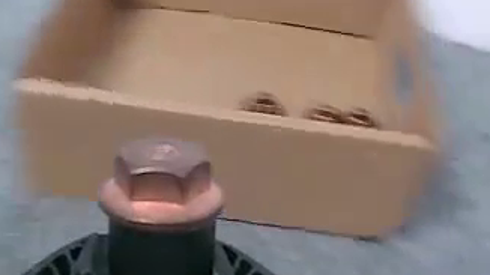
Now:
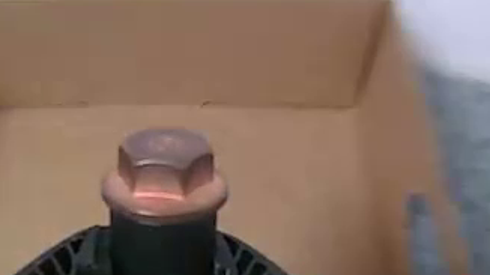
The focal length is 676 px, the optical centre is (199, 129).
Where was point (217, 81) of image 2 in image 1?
[289, 8]
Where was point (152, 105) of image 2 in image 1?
[243, 24]
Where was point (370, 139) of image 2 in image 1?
[382, 53]
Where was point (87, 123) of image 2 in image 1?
[202, 26]
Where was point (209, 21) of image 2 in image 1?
out of view
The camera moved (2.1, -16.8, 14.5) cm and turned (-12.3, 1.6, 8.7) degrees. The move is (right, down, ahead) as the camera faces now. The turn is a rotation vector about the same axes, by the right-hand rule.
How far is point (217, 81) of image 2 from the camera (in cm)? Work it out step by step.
Match in image 1: (289, 8)
Lens distortion: small
With the camera's turn undone = (289, 8) rotated by (12.3, -1.6, -8.7) degrees = (243, -161)
Parallax in y = -161 − 81 = -242 px
Pixels from centre = -161 − 129 = -290 px
Depth = (focal length × move down − pixels from centre × move ahead) / parallax = (676 × (-16.8) − (-290) × 14.5) / (-242) = (-11356.8 − (-4205)) / (-242) = -7151.8 / (-242) = 29.6 cm
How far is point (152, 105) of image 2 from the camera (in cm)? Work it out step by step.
Match in image 1: (243, 24)
Lens distortion: small
With the camera's turn undone = (243, 24) rotated by (12.3, -1.6, -8.7) degrees = (197, -136)
Parallax in y = -136 − 105 = -241 px
Pixels from centre = -136 − 129 = -265 px
Depth = (focal length × move down − pixels from centre × move ahead) / parallax = (676 × (-16.8) − (-265) × 14.5) / (-241) = (-11356.8 − (-3842.5)) / (-241) = -7514.3 / (-241) = 31.2 cm
